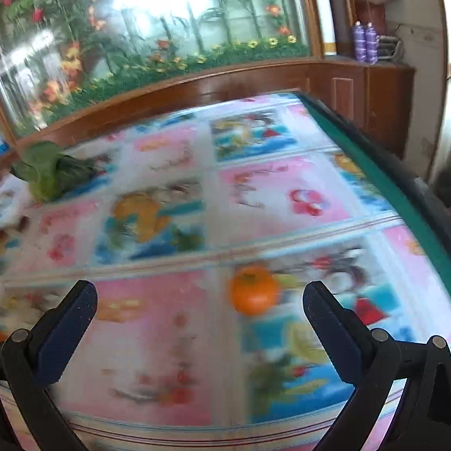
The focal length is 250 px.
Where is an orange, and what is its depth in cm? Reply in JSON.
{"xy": [255, 291], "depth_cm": 15.3}
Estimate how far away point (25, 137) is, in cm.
114.6
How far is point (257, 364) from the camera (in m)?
0.14
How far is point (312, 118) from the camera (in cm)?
36.9
